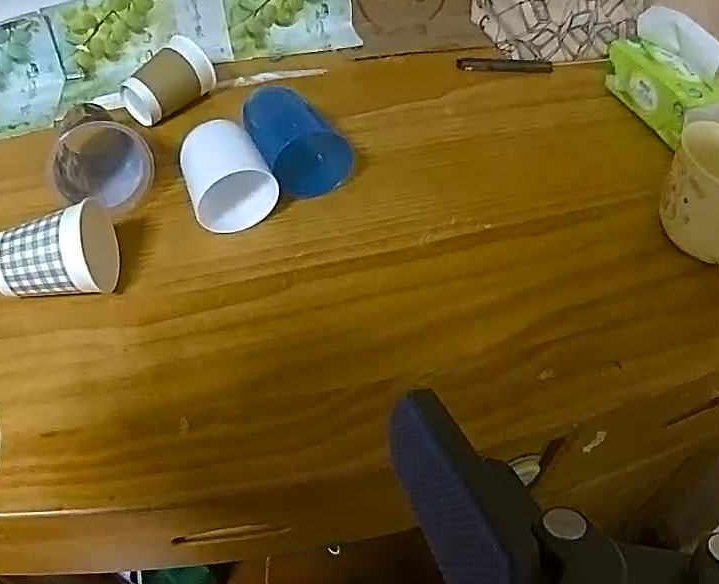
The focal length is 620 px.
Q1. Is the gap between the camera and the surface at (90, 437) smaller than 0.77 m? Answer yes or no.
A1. yes

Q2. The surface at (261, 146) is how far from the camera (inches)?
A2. 19.5 in

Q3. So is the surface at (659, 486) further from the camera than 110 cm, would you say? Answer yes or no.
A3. no

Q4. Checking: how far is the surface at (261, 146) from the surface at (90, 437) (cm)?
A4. 26.9 cm

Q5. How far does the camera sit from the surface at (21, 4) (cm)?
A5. 57.9 cm

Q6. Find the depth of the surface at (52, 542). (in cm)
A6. 37.4 cm

